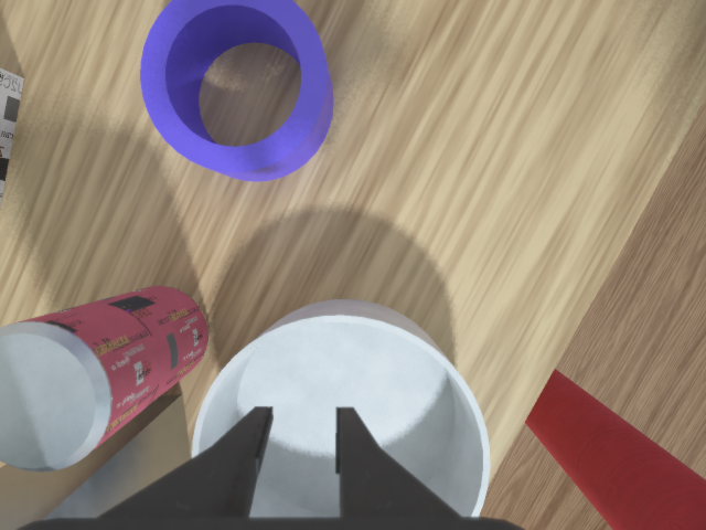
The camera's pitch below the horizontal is 85 degrees.
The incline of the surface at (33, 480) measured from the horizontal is 90 degrees.
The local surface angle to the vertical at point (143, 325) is 0 degrees.
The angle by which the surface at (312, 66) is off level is 0 degrees.
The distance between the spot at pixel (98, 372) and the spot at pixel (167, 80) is 0.16 m.
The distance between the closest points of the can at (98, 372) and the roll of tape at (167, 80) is 0.08 m.
